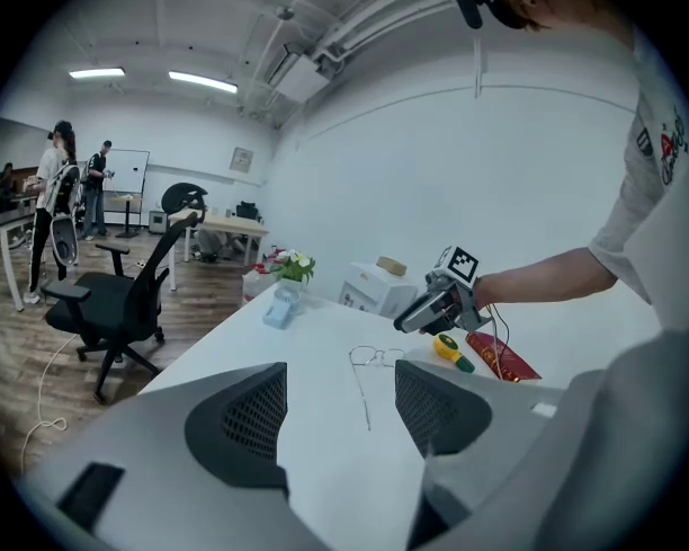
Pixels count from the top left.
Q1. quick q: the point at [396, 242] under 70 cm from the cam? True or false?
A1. False.

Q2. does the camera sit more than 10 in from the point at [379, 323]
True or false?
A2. True.

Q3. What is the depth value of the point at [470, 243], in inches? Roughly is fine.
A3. About 28 in.

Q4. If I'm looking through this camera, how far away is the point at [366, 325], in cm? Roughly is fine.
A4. About 50 cm.

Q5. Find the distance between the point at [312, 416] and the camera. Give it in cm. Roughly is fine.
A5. About 20 cm.

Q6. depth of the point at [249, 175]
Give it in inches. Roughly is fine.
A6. About 135 in.

